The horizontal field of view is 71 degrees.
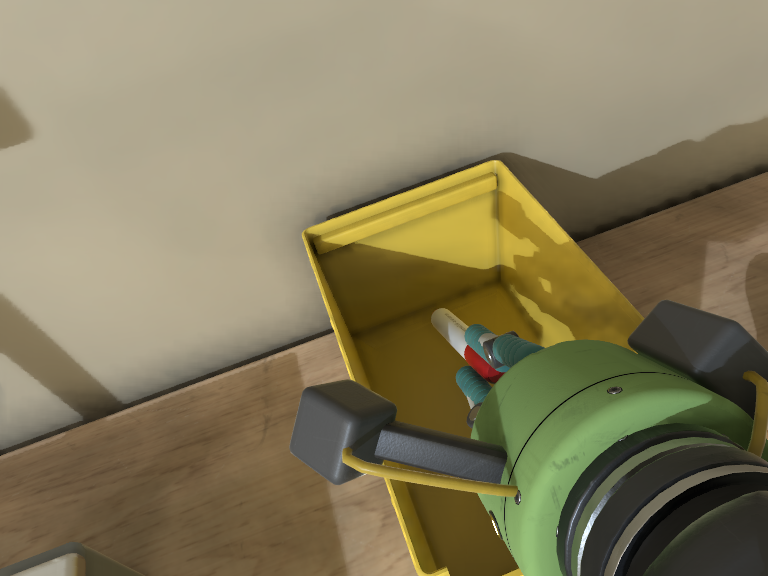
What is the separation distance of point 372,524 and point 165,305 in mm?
221

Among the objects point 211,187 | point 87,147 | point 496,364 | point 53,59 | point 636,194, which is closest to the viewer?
point 496,364

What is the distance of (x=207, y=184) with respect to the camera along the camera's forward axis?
35.0 cm

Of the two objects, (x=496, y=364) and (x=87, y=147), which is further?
(x=87, y=147)

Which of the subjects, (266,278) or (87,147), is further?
(266,278)

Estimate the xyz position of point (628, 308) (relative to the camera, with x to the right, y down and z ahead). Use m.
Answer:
(0.126, 0.011, 0.276)

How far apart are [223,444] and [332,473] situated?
0.283m

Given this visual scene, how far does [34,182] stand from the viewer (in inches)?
12.44

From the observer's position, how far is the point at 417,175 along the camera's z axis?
395 millimetres

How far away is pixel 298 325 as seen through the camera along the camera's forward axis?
467 mm

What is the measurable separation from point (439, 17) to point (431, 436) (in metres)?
0.260

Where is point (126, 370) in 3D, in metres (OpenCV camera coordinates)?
(-0.213, 0.068, 0.442)

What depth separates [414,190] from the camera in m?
0.374

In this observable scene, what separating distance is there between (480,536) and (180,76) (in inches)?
12.78

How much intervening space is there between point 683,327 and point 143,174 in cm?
30.5

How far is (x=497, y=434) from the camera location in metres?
0.177

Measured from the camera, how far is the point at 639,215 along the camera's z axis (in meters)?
0.503

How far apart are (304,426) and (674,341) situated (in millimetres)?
123

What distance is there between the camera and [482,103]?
0.370m

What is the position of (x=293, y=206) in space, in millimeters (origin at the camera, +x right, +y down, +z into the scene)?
(-65, -58, 381)

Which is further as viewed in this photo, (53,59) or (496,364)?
(53,59)

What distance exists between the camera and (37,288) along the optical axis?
0.365m

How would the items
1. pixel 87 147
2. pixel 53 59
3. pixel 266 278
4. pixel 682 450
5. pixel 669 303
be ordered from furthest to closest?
pixel 266 278, pixel 87 147, pixel 53 59, pixel 669 303, pixel 682 450
